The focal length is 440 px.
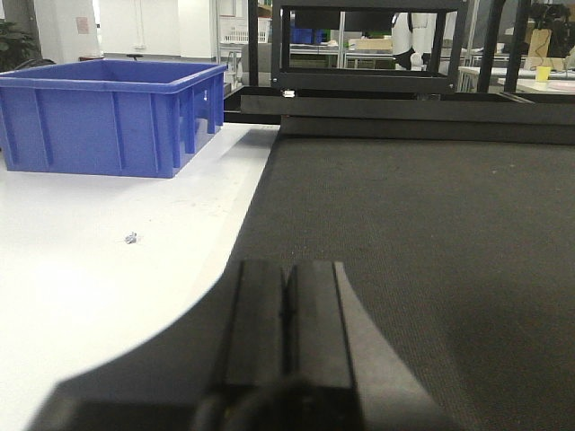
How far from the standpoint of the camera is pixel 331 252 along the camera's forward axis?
49.0 centimetres

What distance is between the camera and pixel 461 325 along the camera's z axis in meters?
0.36

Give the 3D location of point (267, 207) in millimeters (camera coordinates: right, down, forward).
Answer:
(-13, 17, 631)

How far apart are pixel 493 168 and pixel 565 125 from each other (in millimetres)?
284

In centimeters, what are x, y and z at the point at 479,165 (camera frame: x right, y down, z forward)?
(36.5, -5.4, 80.4)

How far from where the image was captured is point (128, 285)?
1.483ft

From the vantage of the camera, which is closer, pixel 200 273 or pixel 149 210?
pixel 200 273

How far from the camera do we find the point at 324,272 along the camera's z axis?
106mm

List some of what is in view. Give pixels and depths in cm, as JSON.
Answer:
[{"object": "dark mat", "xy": [422, 233], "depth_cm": 53.4}, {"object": "blue plastic bin", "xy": [108, 113], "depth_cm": 72.3}, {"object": "white tabletop", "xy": [98, 269], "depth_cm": 48.5}]

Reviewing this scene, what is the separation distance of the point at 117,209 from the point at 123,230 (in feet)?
0.26

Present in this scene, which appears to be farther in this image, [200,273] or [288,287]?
[200,273]

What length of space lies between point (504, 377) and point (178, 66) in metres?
0.91

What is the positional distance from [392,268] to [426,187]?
28.3 centimetres

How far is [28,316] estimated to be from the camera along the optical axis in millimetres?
404

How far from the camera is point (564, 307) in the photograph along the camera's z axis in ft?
1.25

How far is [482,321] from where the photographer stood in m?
0.37

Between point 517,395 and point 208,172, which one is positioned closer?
point 517,395

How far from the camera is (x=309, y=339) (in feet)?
0.27
